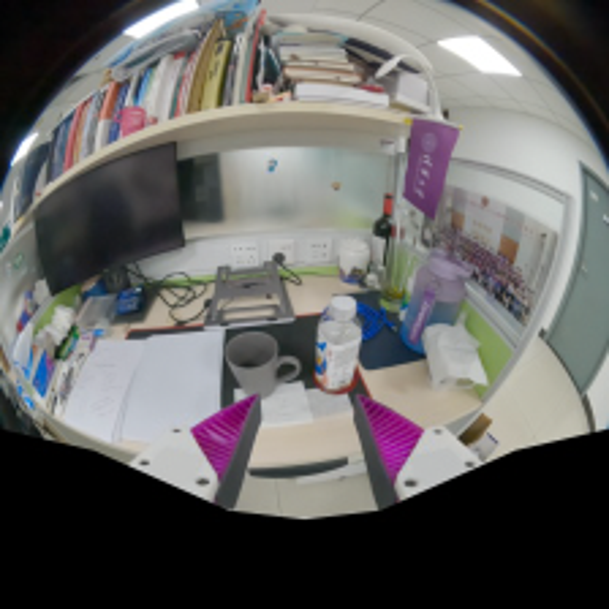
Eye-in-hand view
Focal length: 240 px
**Question:** Does the big black monitor have to shift right or left so it's in the horizontal middle of the photo?
A. right
B. left
**Answer:** A. right

**Question:** Is the bottle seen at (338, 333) to the right of the big black monitor or to the left of it, in the image?
A. right
B. left
**Answer:** A. right

**Question:** The big black monitor is the target. Which way does the grey cup have to move in the image to reach it, right or left?
A. left
B. right
**Answer:** A. left

**Question:** Would a person carrying the big black monitor over to the white cap seen at (341, 308) have to move it toward the right or the left side of the photo?
A. right
B. left
**Answer:** A. right

**Question:** To reach the big black monitor, which vertical direction in the picture must the bottle travel?
A. up
B. down
**Answer:** A. up

**Question:** In the robot's view, is the bottle wider than 0.05 m?
A. No
B. Yes
**Answer:** B. Yes

